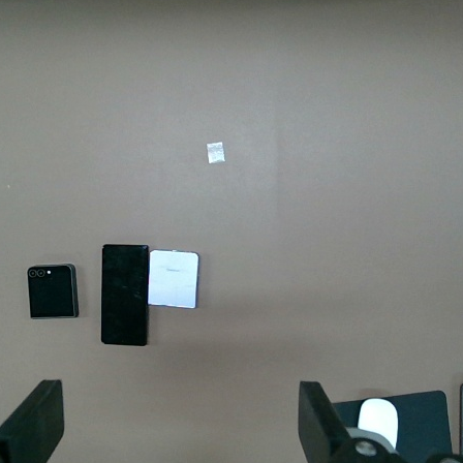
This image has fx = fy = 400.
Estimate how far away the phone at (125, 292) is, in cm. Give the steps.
True size: about 15.5 cm
Opposite edges: (125, 245), (125, 344)
Apparent size = 344 - 245 = 99 px
Distance from the camera = focal length * true size / apparent size = 400 * 15.5 / 99 = 62.6 cm
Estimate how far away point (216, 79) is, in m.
0.60
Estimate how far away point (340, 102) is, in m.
0.59
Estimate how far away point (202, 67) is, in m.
0.60
